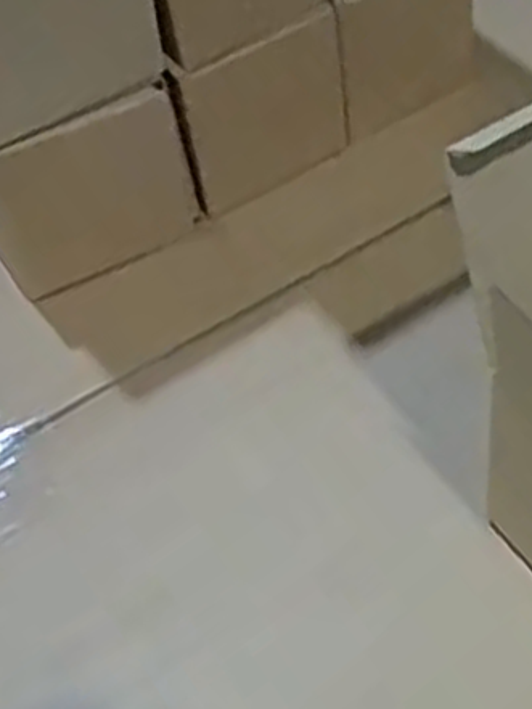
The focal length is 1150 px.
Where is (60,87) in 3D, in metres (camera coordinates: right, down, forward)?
(-0.106, -0.139, 0.597)

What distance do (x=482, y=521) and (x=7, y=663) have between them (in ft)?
0.660

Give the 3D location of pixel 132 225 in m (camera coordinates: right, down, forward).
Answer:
(-0.068, -0.067, 0.592)

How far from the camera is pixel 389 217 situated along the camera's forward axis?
0.601m

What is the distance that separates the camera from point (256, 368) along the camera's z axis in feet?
1.819

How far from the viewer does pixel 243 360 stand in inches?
21.96

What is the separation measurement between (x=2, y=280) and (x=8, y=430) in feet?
0.425

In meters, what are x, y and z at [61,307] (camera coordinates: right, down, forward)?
(-0.104, -0.025, 0.602)

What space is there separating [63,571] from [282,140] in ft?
0.832

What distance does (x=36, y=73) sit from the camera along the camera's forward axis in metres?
0.583

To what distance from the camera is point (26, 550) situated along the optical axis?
20.16 inches

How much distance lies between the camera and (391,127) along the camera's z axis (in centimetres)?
64.7

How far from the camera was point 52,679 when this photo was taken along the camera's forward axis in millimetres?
473

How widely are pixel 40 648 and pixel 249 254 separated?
0.735ft

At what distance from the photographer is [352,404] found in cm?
53.3

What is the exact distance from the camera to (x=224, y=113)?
1.910 ft
